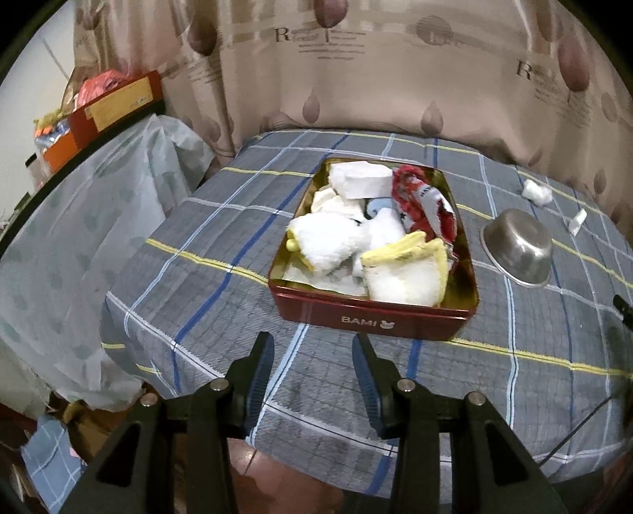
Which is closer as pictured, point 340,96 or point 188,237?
point 188,237

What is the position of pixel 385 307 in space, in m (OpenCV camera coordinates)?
(0.054, 0.025, 0.171)

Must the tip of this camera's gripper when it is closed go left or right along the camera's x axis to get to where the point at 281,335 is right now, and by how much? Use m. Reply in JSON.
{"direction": "left", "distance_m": 0.027}

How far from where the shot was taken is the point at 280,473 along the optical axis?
0.518 meters

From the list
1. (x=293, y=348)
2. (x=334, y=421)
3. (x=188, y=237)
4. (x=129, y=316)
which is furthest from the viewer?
(x=188, y=237)

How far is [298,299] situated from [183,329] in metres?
0.126

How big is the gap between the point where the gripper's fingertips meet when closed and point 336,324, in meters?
0.075

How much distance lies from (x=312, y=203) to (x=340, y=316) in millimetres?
149

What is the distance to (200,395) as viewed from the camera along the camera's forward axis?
68mm

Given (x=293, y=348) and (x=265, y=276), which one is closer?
(x=293, y=348)

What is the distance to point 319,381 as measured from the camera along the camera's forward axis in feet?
0.583

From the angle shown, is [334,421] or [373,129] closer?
[334,421]

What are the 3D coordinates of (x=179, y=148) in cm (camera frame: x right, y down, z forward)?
(-46.0, -42.9, 66.8)

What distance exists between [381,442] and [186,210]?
1.354 ft

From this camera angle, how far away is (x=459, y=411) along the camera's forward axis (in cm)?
6.4

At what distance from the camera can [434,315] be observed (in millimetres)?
163

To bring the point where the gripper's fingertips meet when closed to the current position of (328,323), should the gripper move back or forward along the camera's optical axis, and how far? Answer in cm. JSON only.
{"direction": "forward", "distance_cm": 7.4}

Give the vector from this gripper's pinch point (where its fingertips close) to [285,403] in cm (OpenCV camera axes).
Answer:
(-2.0, 6.6, 3.7)

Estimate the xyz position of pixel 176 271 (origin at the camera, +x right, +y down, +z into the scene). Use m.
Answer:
(-0.172, -0.001, 0.272)

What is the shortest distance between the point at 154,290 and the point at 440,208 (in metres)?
0.323

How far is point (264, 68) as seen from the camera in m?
0.425

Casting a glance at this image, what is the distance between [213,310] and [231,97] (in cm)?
51.9

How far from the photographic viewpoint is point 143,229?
63.2cm

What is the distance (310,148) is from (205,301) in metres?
0.376

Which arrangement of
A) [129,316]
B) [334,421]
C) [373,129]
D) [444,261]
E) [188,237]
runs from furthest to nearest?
[373,129] → [188,237] → [129,316] → [444,261] → [334,421]

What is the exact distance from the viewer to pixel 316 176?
293mm

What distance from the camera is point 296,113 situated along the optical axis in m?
0.519
